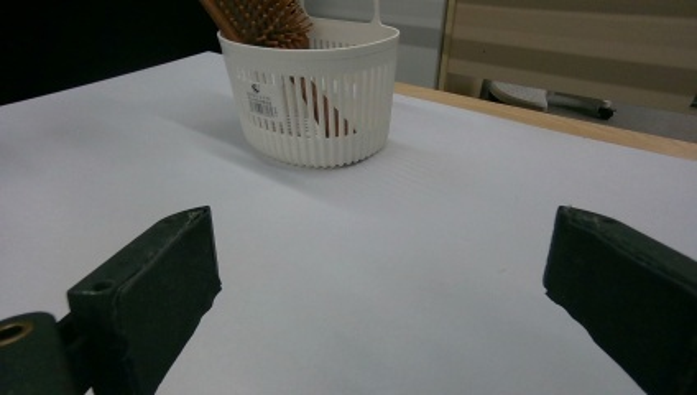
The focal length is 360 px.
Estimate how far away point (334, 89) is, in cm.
27.1
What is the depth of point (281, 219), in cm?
25.9
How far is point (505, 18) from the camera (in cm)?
125.0
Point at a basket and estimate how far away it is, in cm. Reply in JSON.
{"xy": [311, 94], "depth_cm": 27.1}
